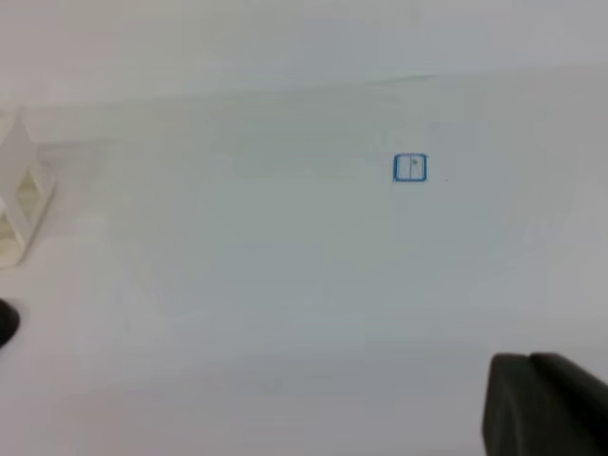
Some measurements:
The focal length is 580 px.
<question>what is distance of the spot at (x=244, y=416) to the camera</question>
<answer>11 inches</answer>
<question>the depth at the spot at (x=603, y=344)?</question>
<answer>11 inches</answer>
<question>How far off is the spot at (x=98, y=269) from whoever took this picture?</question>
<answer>14 inches</answer>
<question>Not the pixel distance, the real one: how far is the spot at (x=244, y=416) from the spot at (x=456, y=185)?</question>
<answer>8 inches</answer>
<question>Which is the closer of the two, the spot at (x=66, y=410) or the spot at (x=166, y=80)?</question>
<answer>The spot at (x=66, y=410)</answer>
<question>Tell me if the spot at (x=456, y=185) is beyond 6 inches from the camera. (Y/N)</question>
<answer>Y</answer>
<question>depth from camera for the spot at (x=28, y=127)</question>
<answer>19 inches</answer>
